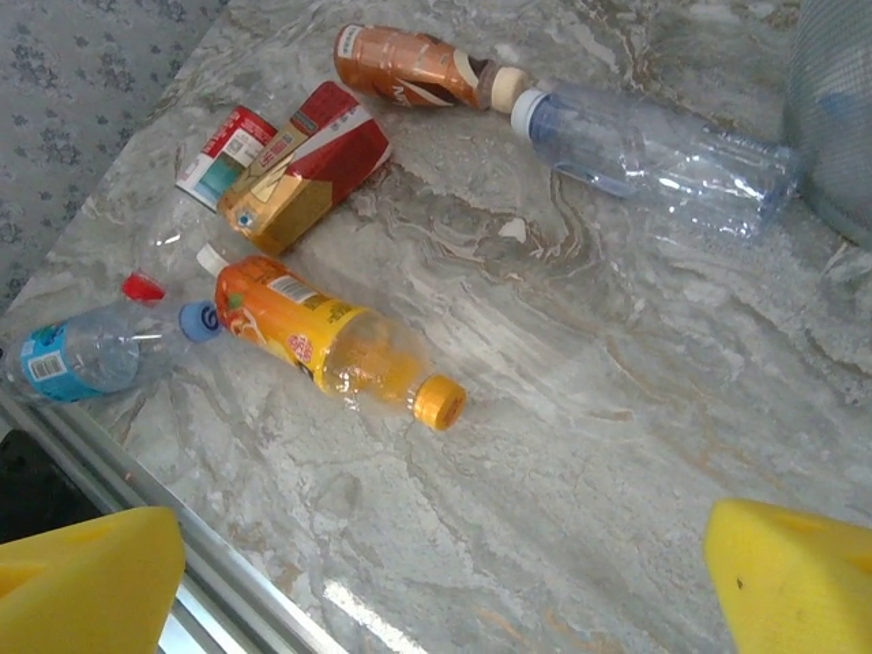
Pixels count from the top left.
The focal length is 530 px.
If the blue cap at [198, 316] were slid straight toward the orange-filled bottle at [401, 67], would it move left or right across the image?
Right.

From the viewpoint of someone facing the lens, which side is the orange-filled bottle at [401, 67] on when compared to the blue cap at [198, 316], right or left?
Left.

